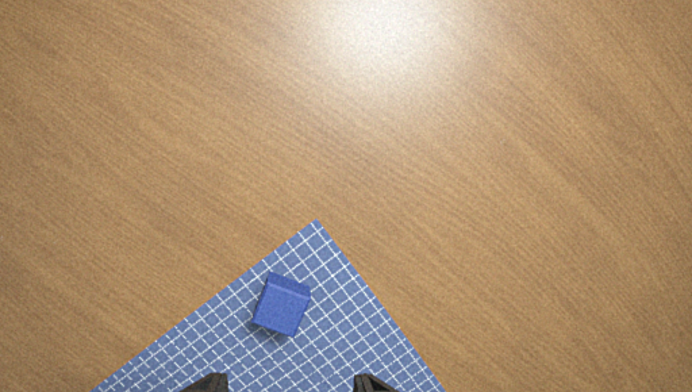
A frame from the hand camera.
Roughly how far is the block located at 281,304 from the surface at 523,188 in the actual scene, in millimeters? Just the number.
173
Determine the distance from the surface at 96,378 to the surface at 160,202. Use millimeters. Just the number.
139
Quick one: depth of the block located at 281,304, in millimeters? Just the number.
231
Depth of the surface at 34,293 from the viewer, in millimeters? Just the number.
237
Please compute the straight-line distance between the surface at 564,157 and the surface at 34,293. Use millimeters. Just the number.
382
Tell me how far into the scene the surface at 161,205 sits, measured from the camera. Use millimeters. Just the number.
244
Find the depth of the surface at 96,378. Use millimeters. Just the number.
247
